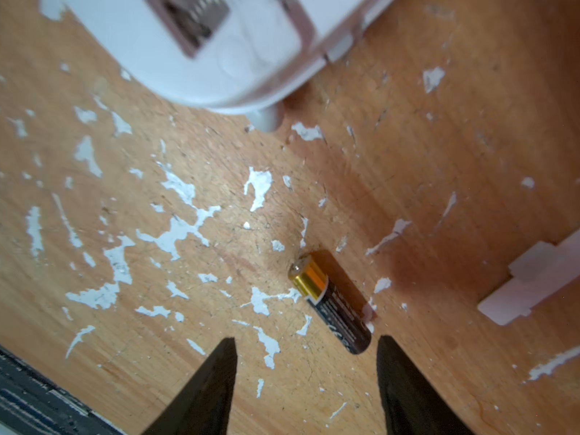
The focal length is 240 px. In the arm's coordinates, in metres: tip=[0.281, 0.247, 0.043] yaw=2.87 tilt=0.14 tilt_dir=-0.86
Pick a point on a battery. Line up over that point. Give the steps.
Battery: pixel (320, 292)
Going straight down, the gripper lands at: (313, 316)
Offset right in the picture ≈ 0.003 m
Offset up in the picture ≈ 0.012 m
Picture right, in the arm's axes = (cos(yaw), sin(yaw)) = (cos(2.87), sin(2.87)) = (-0.963, 0.268)
Picture up, in the arm's axes = (-sin(yaw), cos(yaw)) = (-0.268, -0.963)
Move = offset right × picture right + offset up × picture up = 0.003 × (-0.963, 0.268) + 0.012 × (-0.268, -0.963) = (-0.006, -0.011) m
Goal = tip + move = (0.281, 0.247) + (-0.006, -0.011) = (0.275, 0.236) m
Length of the move = √((-0.006)² + (-0.011)²) = 0.013 m
Lined up to begin with (within 0.02 m)? 0.013 < 0.02, so yes
